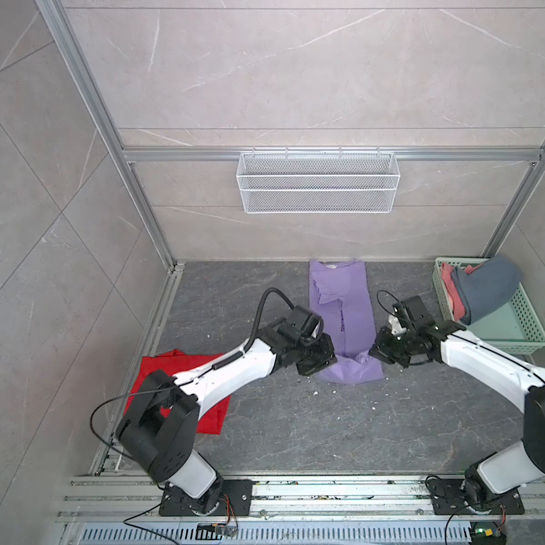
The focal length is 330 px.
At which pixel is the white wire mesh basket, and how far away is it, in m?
(336, 189), 0.950 m
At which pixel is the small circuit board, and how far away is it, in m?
(203, 530), 0.735 m
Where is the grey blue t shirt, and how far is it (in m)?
(488, 289), 1.014 m
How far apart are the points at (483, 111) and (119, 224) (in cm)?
104.9
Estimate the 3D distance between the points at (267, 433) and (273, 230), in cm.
65.7
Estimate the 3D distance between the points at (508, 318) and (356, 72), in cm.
85.7
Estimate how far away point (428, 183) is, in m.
1.030
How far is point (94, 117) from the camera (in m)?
0.838
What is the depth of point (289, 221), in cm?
114.3
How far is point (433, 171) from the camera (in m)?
0.993
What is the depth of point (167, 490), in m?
0.758
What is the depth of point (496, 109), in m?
0.861
